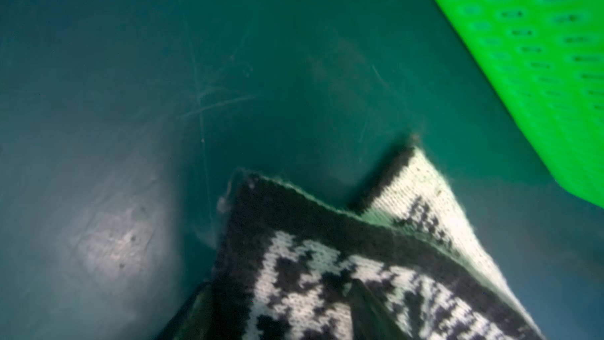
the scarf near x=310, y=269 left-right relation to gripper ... right
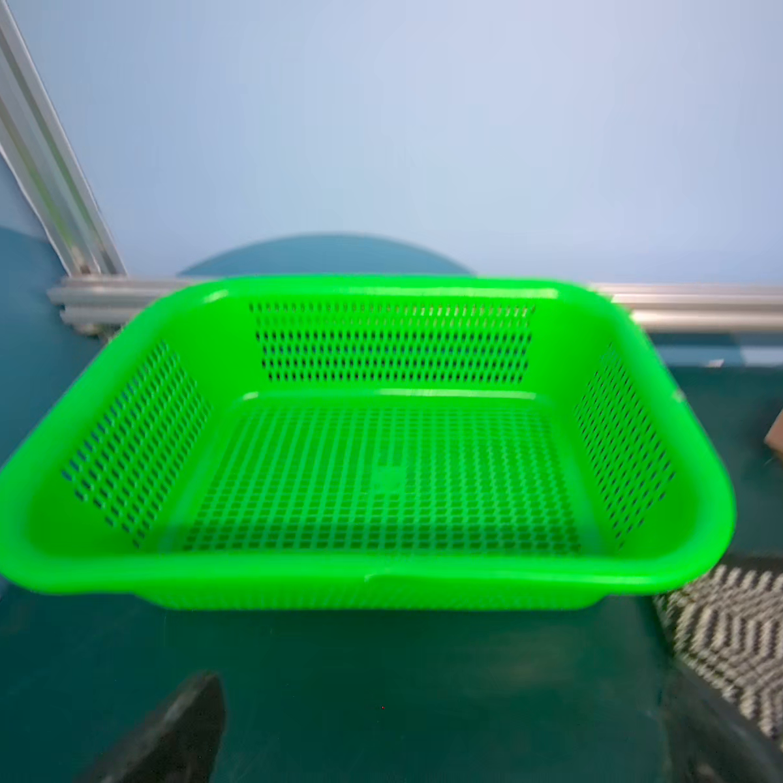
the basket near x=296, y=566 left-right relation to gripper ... left
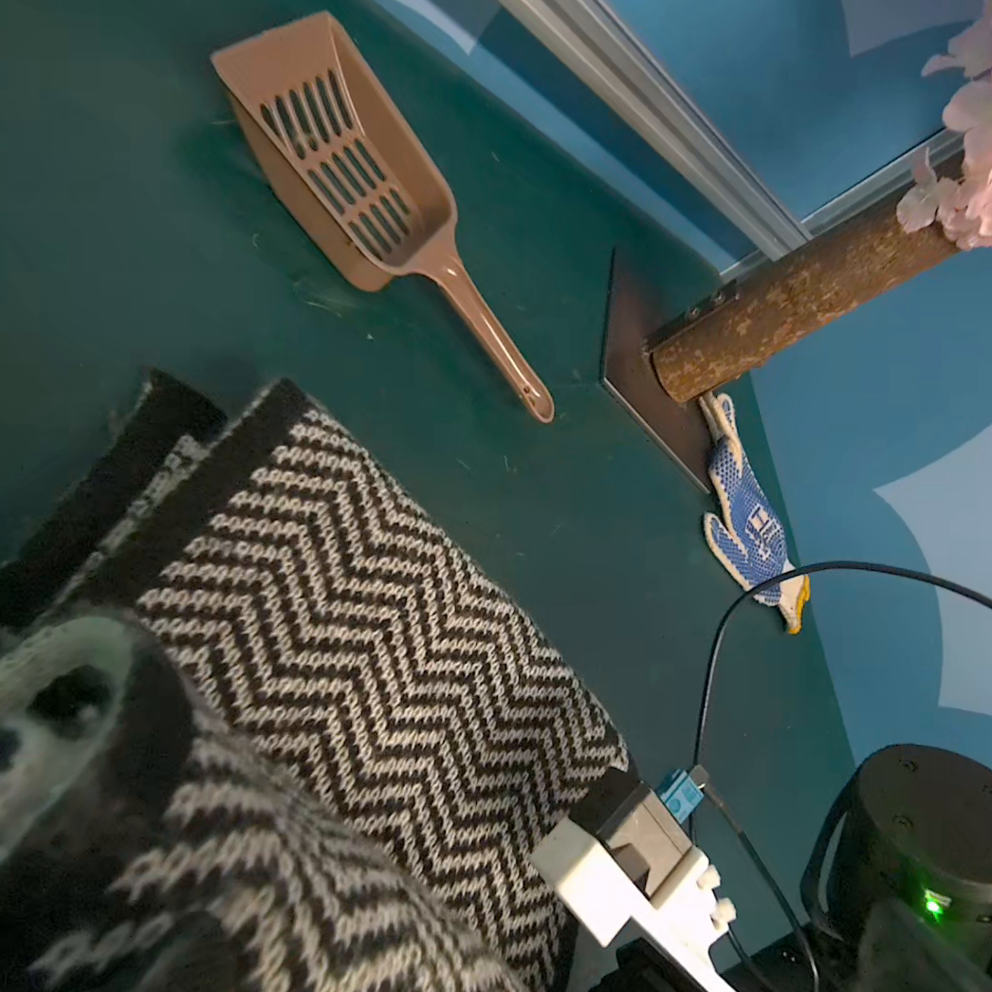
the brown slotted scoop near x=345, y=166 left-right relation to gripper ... left
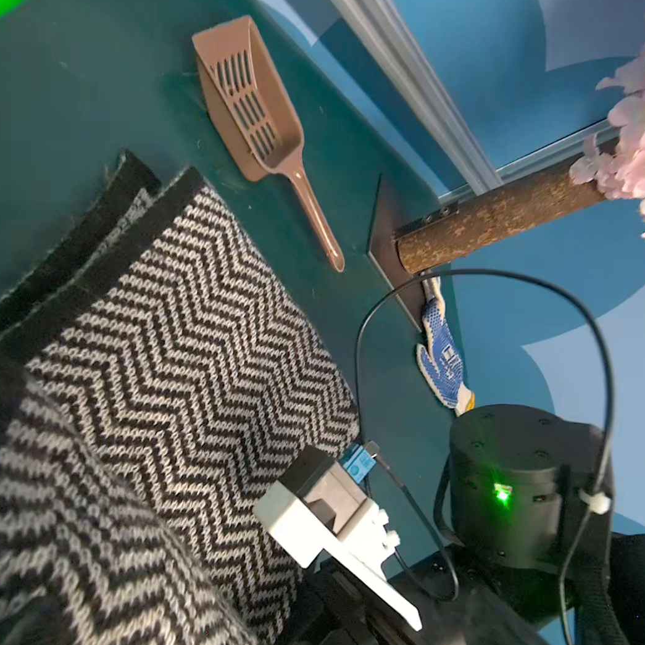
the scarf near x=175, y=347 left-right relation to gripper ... left
